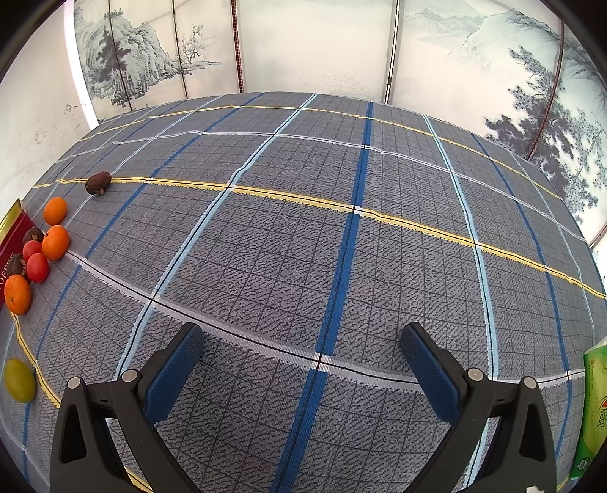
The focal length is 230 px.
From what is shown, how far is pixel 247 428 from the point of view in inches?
3.28

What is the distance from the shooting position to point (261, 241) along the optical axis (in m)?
0.15

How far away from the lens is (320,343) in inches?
4.30

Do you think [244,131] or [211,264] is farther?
[244,131]

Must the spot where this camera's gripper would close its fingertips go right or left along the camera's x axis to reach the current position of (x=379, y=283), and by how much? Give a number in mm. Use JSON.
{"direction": "right", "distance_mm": 44}

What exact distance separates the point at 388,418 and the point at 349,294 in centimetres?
7.0

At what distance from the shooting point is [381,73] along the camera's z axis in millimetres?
503

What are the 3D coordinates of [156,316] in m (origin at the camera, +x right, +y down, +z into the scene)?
(-0.085, 0.035, 0.115)

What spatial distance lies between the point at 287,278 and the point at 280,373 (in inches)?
2.08

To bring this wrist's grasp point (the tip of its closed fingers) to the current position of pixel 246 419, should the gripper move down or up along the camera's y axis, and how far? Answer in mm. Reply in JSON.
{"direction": "down", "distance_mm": 38}

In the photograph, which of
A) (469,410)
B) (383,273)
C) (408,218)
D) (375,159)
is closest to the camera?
(469,410)

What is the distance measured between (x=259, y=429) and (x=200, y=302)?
0.248ft

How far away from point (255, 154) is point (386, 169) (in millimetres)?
130

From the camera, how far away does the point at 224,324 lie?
4.51 inches

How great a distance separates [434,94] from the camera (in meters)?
0.47

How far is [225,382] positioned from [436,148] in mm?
327

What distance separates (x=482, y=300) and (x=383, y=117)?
30.0cm

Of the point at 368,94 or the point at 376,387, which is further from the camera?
the point at 368,94

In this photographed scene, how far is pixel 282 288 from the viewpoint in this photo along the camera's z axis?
12.8 cm

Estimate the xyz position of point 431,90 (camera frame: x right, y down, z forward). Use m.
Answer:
(0.377, -0.485, 0.468)

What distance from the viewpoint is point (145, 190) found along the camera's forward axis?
0.621ft

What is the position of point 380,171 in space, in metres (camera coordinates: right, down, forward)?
(0.073, -0.080, 0.197)

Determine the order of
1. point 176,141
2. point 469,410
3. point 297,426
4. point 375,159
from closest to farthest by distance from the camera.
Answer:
1. point 469,410
2. point 297,426
3. point 375,159
4. point 176,141

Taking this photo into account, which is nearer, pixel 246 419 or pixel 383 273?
pixel 246 419

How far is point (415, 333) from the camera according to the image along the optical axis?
93 mm

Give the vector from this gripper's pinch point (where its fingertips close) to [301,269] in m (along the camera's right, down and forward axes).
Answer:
(-0.001, -0.030, 0.006)

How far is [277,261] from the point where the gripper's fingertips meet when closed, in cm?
3.9
